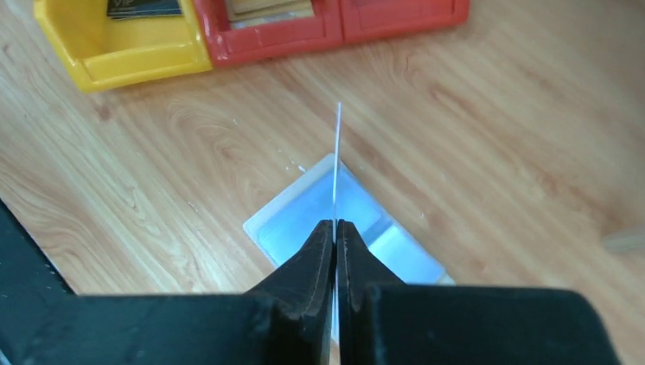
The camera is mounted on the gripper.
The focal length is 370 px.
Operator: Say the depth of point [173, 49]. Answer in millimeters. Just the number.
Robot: 328
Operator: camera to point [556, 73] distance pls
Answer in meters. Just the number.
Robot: 0.359
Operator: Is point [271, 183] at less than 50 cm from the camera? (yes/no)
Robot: Yes.
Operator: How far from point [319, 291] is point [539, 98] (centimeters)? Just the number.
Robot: 36.0
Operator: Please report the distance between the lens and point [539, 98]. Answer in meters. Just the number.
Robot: 0.353
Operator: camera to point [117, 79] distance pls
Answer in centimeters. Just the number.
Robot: 33.2
